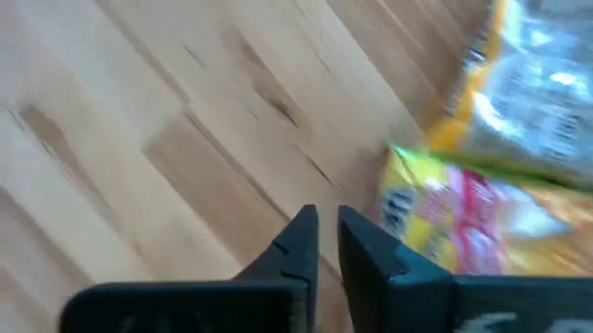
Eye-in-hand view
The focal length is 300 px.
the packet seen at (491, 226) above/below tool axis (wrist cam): down 1.8 cm
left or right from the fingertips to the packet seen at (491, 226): right
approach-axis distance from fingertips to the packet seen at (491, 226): 2.2 cm
